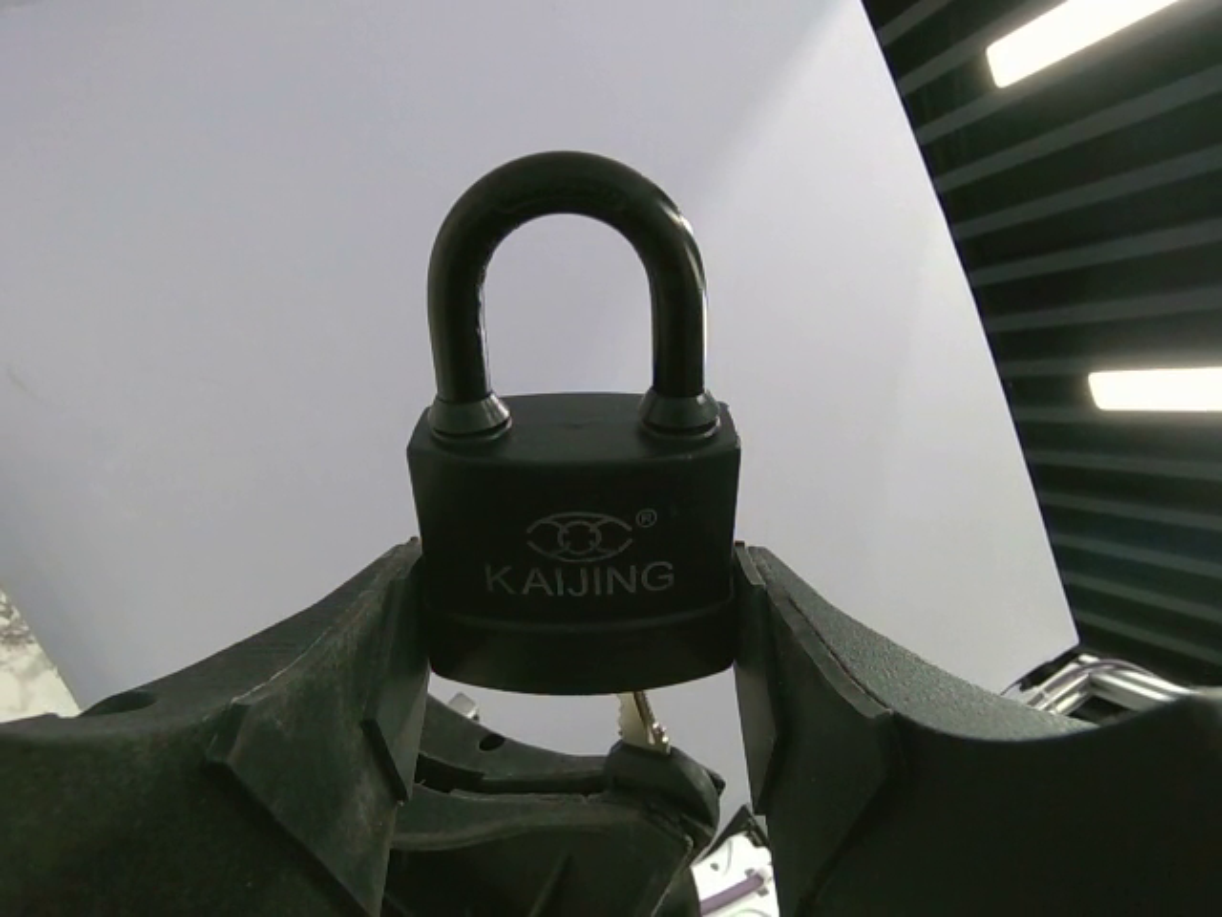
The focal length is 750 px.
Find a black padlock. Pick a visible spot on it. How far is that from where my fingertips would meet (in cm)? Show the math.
Where the fingertips would meet: pixel (583, 562), depth ≈ 14.9 cm
Black padlock: pixel (575, 514), depth ≈ 11.7 cm
Ahead = object depth - fingertip depth = 11.7 - 14.9 = -3.2 cm
Right of the fingertips ≈ 0.0 cm
Down from the fingertips ≈ -1.2 cm
Total distance = √(ahead² + right² + down²) = √((-3.2)² + 0.0² + (-1.2)²) = 3.4 cm
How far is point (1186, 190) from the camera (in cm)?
160.8
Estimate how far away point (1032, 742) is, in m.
0.044
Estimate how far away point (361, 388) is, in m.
0.672
